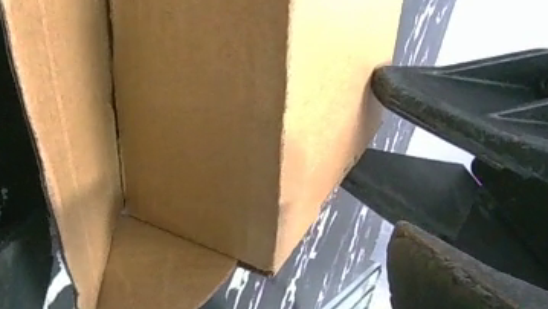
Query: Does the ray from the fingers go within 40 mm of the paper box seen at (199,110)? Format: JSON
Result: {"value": true}
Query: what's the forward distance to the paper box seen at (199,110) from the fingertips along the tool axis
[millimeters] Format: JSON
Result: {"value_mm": 15}
